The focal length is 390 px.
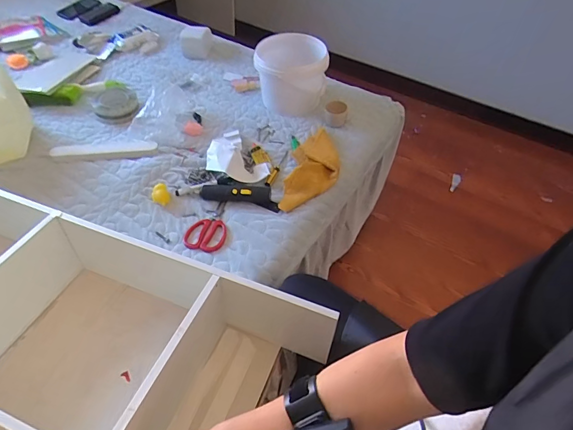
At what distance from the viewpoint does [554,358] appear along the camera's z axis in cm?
22.7

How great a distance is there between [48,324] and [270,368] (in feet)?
1.257

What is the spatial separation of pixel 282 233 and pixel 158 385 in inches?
14.39

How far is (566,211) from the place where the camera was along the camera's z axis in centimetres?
158.5

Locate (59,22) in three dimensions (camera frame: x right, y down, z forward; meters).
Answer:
(-0.832, -0.706, 1.419)

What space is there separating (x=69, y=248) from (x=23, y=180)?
12.21 inches

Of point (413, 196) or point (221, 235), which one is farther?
point (413, 196)

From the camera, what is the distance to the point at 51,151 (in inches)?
37.57

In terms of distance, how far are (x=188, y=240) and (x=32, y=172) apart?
0.420m

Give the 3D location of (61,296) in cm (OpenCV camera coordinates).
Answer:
(-39.8, 14.5, 68.6)

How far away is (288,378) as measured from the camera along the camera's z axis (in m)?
0.642

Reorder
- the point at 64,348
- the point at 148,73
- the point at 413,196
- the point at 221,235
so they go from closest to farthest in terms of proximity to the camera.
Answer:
the point at 64,348, the point at 221,235, the point at 148,73, the point at 413,196

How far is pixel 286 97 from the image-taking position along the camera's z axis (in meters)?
1.107

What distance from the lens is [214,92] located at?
1.182 m

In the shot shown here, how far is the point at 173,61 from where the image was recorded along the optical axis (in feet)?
4.230

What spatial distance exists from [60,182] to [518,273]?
36.32 inches

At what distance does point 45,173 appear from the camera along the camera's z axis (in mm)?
900

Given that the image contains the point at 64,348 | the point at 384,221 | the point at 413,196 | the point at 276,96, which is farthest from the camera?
the point at 413,196

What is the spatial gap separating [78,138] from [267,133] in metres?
0.494

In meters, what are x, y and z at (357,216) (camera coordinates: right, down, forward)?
(0.215, 0.004, 1.179)

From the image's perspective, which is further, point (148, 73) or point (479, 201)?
point (479, 201)

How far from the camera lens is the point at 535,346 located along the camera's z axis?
0.255 m
